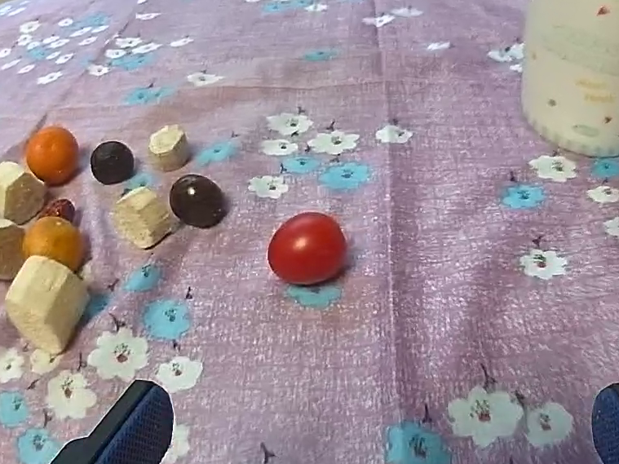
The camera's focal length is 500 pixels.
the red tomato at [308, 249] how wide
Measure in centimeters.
approximately 3.3 centimeters
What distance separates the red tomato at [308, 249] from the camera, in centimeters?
approximately 19.7 centimeters
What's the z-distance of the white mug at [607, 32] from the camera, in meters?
approximately 0.210 meters
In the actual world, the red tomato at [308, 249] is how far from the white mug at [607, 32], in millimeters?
approximately 174 millimeters
